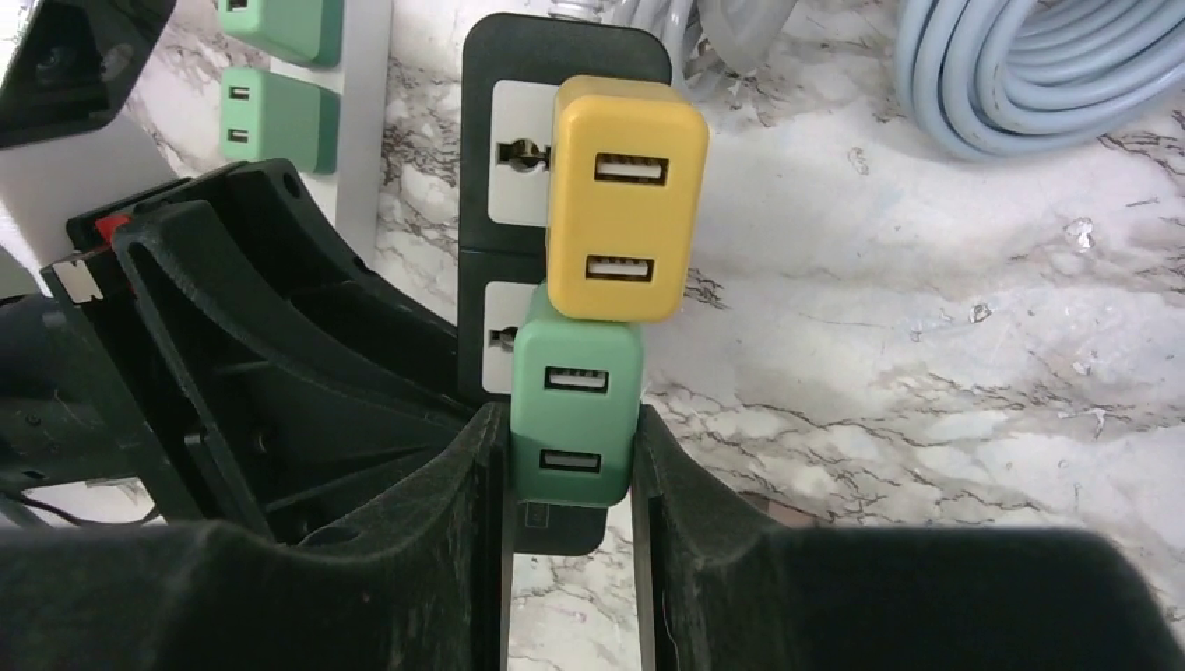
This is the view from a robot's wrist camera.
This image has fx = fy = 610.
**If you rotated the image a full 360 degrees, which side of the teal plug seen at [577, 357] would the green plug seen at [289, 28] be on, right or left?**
Left

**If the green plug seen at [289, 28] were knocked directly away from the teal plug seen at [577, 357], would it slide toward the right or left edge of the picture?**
Left

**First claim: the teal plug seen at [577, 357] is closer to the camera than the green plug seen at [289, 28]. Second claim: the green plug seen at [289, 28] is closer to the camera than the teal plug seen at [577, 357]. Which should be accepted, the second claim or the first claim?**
The first claim

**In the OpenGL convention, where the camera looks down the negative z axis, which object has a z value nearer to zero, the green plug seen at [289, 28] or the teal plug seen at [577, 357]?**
The teal plug

